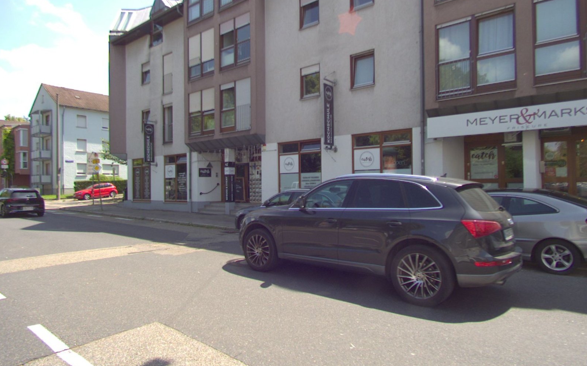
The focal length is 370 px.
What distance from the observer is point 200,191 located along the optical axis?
61.7 ft

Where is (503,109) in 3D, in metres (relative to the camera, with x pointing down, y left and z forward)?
(-1.95, -5.67, 10.23)

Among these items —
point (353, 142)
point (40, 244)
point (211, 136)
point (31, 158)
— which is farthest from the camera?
point (31, 158)

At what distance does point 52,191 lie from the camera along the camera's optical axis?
40.5 metres

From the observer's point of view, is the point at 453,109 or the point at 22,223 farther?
the point at 22,223

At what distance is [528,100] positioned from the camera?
9729 millimetres

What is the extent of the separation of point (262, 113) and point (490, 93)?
8637 millimetres

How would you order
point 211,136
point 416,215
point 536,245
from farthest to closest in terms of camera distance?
1. point 211,136
2. point 416,215
3. point 536,245

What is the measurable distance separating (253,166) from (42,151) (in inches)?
1470

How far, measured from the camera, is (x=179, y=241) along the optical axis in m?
10.9

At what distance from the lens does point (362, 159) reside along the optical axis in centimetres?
1321

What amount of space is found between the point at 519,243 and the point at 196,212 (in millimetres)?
16616

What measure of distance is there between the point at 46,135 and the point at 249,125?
35.8 meters

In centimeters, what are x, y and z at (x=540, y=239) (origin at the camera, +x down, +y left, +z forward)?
(58, -257, 399)

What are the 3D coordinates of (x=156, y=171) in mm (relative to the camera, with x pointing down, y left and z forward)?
(-651, 7925, 20901)

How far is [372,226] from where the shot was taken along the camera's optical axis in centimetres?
498

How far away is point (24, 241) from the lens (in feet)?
35.0

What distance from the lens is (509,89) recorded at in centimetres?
1002

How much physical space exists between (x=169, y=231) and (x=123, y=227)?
2905 mm

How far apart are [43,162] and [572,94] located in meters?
46.5

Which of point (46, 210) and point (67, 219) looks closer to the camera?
point (46, 210)

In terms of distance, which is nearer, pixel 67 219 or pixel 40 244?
pixel 40 244

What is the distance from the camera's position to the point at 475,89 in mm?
10480
